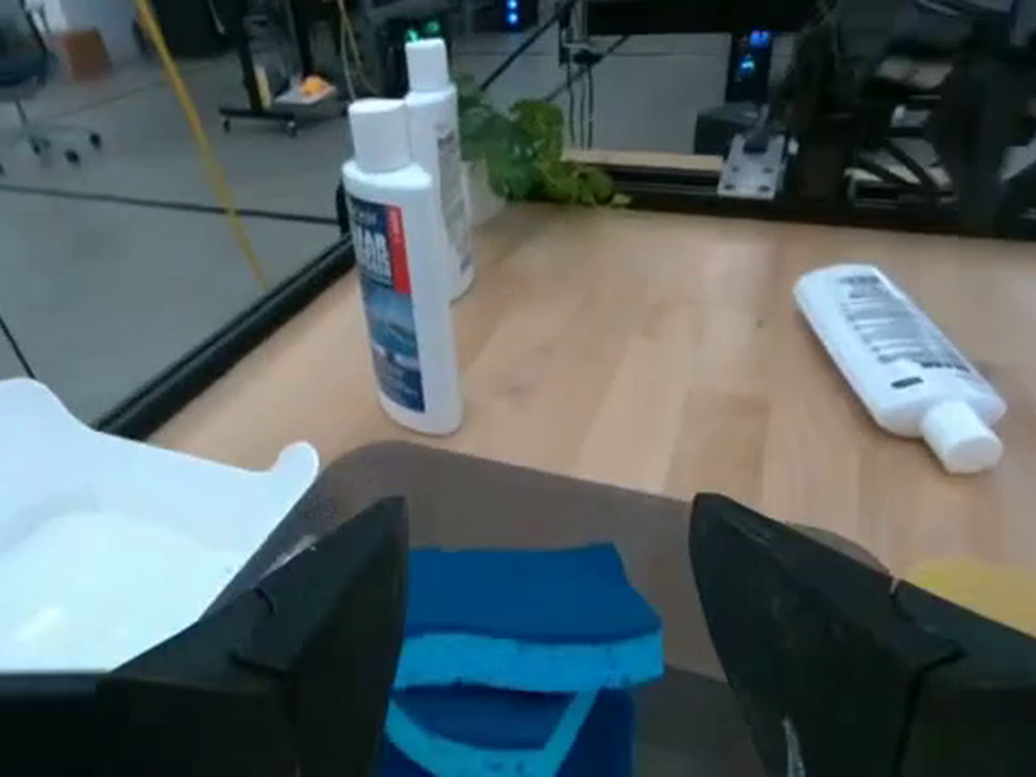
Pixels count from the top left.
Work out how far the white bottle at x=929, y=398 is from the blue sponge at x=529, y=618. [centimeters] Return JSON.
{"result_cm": 27.7}

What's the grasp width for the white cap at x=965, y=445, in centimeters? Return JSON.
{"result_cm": 3.8}

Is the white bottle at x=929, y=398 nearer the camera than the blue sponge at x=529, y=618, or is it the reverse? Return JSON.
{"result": "blue sponge"}

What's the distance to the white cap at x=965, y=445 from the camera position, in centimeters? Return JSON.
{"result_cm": 34.3}

